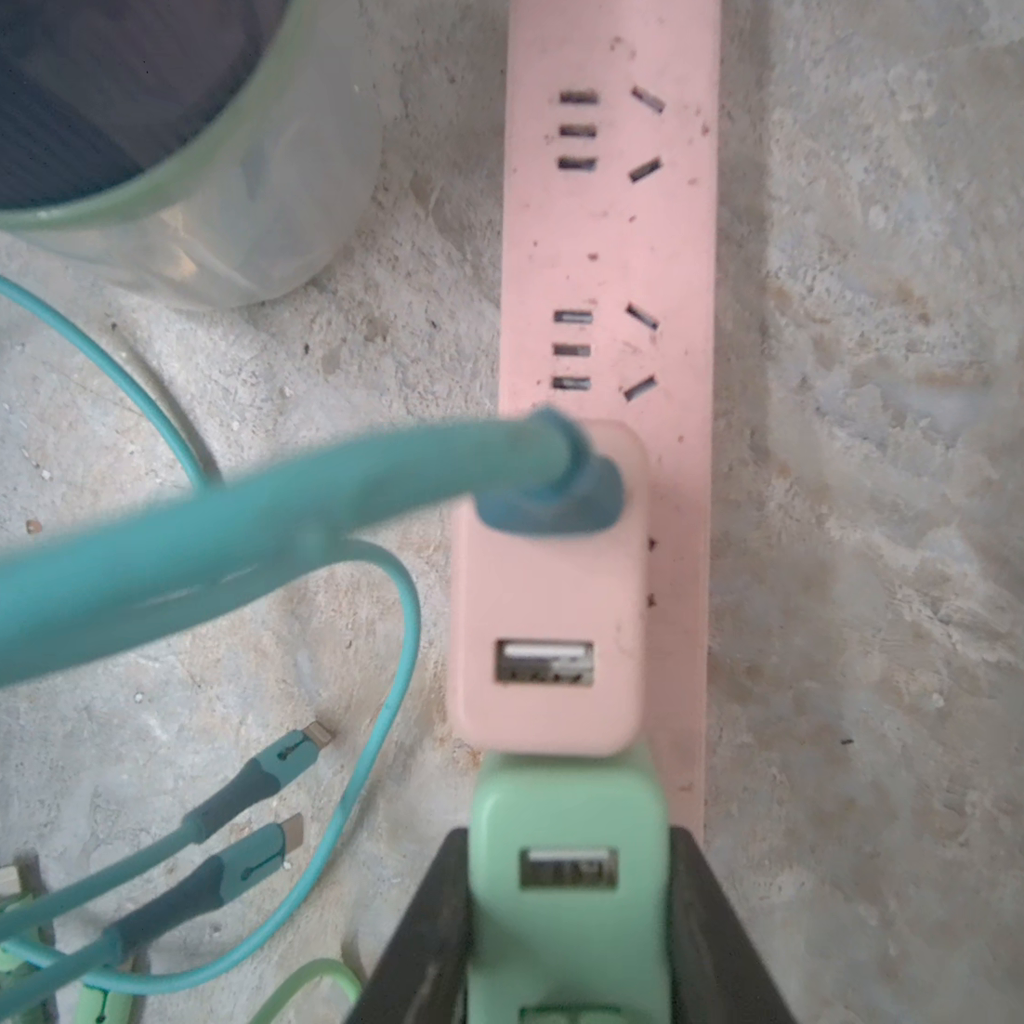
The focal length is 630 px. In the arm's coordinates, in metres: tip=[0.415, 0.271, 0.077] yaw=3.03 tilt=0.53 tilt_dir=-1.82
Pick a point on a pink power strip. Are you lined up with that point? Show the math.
Pink power strip: pixel (607, 301)
Going straight down, the gripper lands at: (567, 858)
Offset right in the image ≈ 0.010 m
Offset up in the image ≈ 0.092 m
Image right, in the arm's axes = (cos(yaw), sin(yaw)) = (cos(3.03), sin(3.03)) = (-0.994, 0.111)
Image up, in the arm's axes = (-sin(yaw), cos(yaw)) = (-0.111, -0.994)
Move = offset right * image right + offset up * image up = 0.010 * (-0.994, 0.111) + 0.092 * (-0.111, -0.994) = (-0.020, -0.090) m
New position = tip + move = (0.415, 0.271) + (-0.020, -0.090) = (0.395, 0.181) m
Distance to move = sqrt((-0.020)^2 + (-0.090)^2) = 0.092 m
Lined up (within 0.02 m)? 0.092 >= 0.02, so no
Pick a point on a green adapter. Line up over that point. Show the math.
Green adapter: pixel (570, 824)
Going straight down, the gripper lands at: (567, 858)
Offset right in the image ≈ -0.001 m
Offset up in the image ≈ 0.011 m
Image right, in the arm's axes = (cos(yaw), sin(yaw)) = (cos(3.03), sin(3.03)) = (-0.994, 0.111)
Image up, in the arm's axes = (-sin(yaw), cos(yaw)) = (-0.111, -0.994)
Move = offset right * image right + offset up * image up = -0.001 * (-0.994, 0.111) + 0.011 * (-0.111, -0.994) = (0.000, -0.011) m
New position = tip + move = (0.415, 0.271) + (0.000, -0.011) = (0.415, 0.260) m
Distance to move = sqrt(0.000^2 + (-0.011)^2) = 0.011 m
Lined up already (within 0.02 m)? 0.011 < 0.02, so yes
